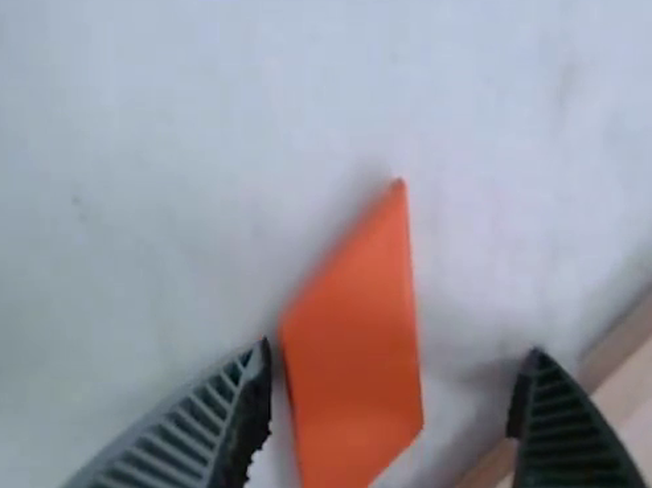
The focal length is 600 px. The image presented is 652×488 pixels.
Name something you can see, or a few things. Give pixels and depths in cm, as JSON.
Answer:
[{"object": "orange parallelogram", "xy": [356, 361], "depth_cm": 11.1}]

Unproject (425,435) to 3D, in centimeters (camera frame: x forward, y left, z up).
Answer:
(12.2, -2.0, -3.9)

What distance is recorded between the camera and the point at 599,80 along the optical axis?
0.10 meters

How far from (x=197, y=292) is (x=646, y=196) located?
83mm

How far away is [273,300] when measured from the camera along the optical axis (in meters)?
0.11

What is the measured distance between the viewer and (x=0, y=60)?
0.327ft

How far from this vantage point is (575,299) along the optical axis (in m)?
0.12

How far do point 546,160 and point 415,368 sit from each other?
44mm

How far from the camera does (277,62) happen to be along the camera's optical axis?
0.10 m

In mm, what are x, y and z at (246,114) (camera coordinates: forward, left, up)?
(103, 14, 22)

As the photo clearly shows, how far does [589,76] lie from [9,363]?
11.9 centimetres

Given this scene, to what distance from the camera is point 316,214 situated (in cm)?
10.9

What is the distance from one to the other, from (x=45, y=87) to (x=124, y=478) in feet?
0.21

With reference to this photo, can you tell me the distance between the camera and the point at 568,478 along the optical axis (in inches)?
3.47

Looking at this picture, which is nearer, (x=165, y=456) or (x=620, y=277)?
(x=165, y=456)

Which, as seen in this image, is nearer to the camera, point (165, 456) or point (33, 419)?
point (165, 456)

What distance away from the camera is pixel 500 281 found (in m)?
0.11
